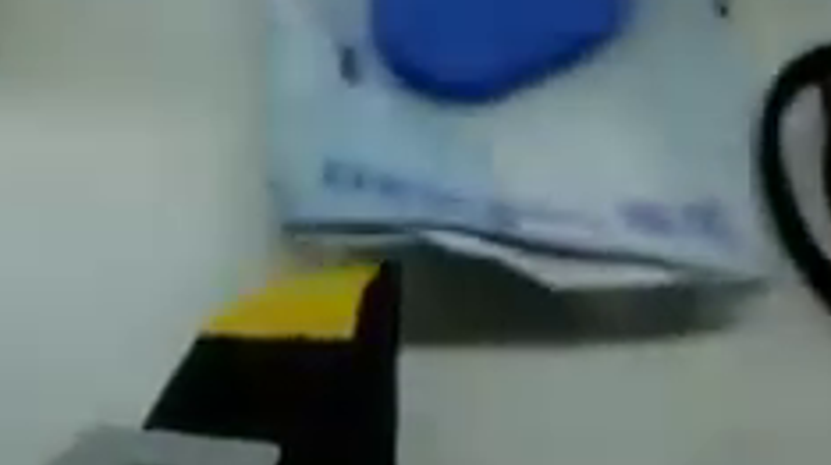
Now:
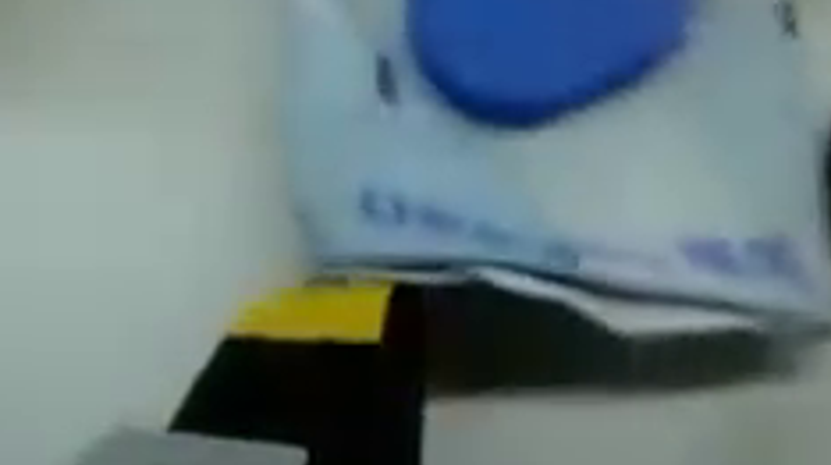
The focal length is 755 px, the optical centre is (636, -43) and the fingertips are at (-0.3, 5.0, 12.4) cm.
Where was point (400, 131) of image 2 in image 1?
[362, 110]
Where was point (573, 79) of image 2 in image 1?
[522, 60]
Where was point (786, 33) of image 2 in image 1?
[719, 16]
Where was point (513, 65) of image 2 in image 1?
[466, 49]
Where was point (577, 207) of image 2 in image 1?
[523, 175]
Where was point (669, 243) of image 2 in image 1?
[609, 207]
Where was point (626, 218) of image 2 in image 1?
[570, 185]
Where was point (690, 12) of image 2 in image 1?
out of view
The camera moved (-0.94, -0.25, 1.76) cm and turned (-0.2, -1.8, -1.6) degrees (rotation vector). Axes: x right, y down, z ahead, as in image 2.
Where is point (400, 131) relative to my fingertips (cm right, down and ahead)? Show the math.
In image 1: (362, 110)
Lens distortion: large, but it has little effect on this depth
Without the rotation = (362, 110) rotated by (0.2, 1.8, 1.6) degrees = (385, 98)
Shift in y = 98 - 131 = -33 px
Pixels from centre = 98 - (-43) = 141 px
Depth = (focal length * move down - pixels from centre * move ahead) / shift = (755 * (-0.25) - 141 * 1.76) / (-33) = (-188.75 - 248.16) / (-33) = -436.91 / (-33) = 13.2 cm
Right of the camera ~ -4.4 cm
Down from the camera ~ 3.2 cm
Offset = (right, down, depth) - fingertips = (-4.4, 3.2, 13.2) - (-0.3, 5.0, 12.4) = (-4.1, -1.8, 0.8) cm
Would closing now pinch that exact spot? no
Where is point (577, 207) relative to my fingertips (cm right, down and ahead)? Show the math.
In image 1: (523, 175)
Lens distortion: small
Without the rotation = (523, 175) rotated by (0.2, 1.8, 1.6) degrees = (541, 168)
Shift in y = 168 - 207 = -39 px
Pixels from centre = 168 - (-43) = 211 px
Depth = (focal length * move down - pixels from centre * move ahead) / shift = (755 * (-0.25) - 211 * 1.76) / (-39) = (-188.75 - 371.36) / (-39) = -560.11 / (-39) = 14.4 cm
Right of the camera ~ -1.2 cm
Down from the camera ~ 5.0 cm
Offset = (right, down, depth) - fingertips = (-1.2, 5.0, 14.4) - (-0.3, 5.0, 12.4) = (-0.9, 0.0, 2.0) cm
Would closing now pinch that exact spot? no
